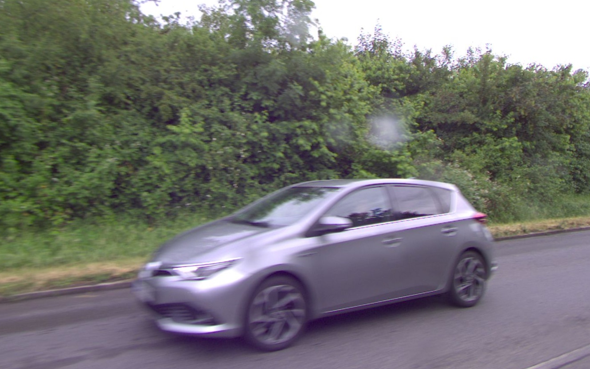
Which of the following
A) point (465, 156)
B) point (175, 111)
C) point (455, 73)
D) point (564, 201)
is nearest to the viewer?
point (175, 111)

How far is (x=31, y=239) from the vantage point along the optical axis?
786cm

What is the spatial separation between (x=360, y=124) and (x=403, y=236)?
1171 cm

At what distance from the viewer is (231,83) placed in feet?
41.7

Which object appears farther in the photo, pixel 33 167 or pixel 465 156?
pixel 465 156

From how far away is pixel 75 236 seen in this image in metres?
7.91

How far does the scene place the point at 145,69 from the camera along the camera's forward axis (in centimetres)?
1213

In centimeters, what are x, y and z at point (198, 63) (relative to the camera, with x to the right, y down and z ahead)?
(-291, -348, 1274)

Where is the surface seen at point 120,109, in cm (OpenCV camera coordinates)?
(-431, -178, 1036)

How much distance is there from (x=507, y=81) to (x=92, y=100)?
16.9 m

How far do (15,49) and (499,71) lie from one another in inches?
671

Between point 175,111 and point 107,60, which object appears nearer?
point 107,60

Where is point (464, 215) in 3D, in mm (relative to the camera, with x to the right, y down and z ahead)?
(1960, 345, 5290)

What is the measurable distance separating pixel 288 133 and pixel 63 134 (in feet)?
19.7

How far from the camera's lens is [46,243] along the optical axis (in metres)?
8.13

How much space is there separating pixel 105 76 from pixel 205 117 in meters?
2.87

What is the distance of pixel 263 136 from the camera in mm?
11844

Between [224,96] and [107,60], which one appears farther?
[224,96]

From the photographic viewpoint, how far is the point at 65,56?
10.5m

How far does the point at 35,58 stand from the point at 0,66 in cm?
98

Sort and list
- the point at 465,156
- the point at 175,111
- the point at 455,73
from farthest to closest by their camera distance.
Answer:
the point at 455,73 → the point at 465,156 → the point at 175,111

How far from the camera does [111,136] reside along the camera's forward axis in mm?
9818

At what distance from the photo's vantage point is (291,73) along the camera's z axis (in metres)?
14.2
